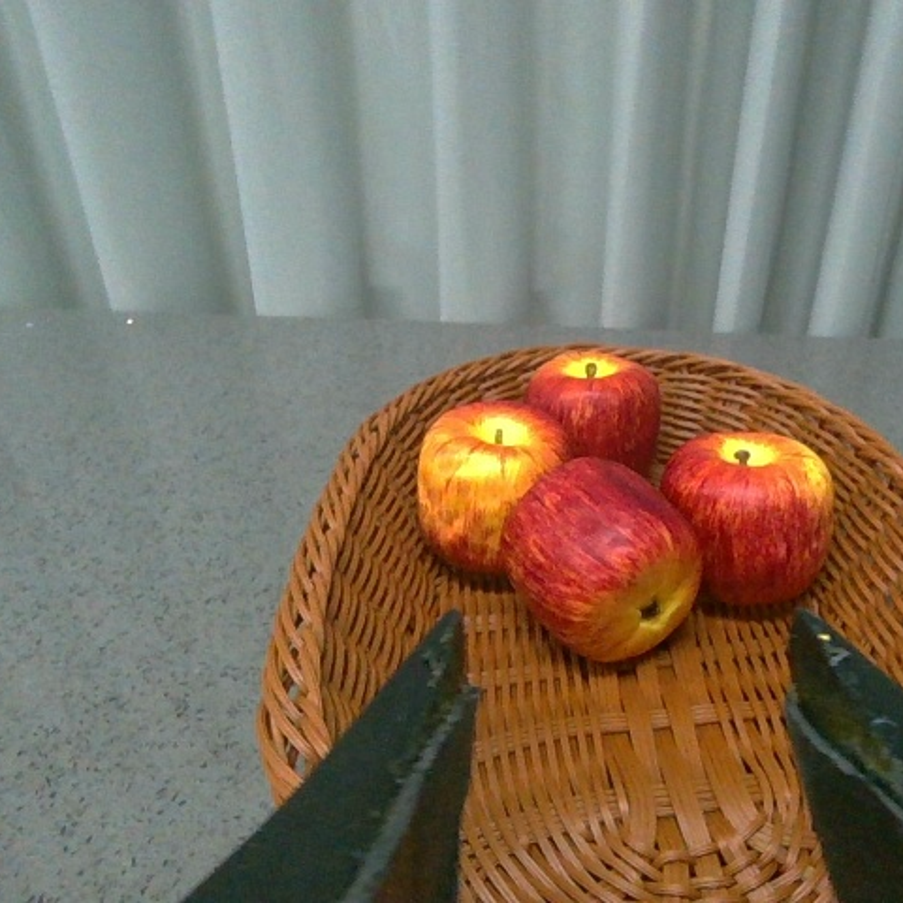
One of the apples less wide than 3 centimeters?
nope
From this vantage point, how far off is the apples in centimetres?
25.5 centimeters
